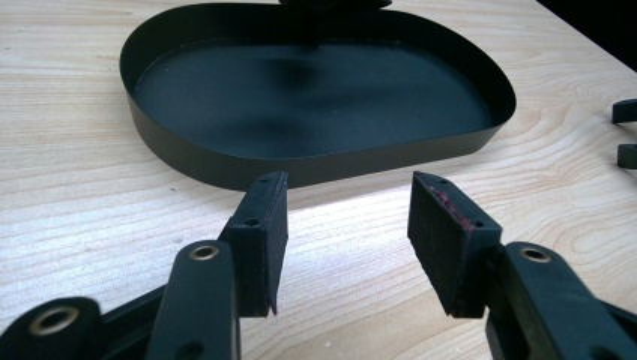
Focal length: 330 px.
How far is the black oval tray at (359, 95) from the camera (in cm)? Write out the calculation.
Real span ≈ 29.3 cm
Edge pixels: (129, 96), (514, 96)
Span in the image = 514 - 129 = 385 px
Depth = focal length * real span / span in the image = 330 * 29.3 / 385 = 25.1 cm
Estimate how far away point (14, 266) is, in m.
0.135
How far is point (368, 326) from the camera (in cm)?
15.6
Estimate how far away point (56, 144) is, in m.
0.173
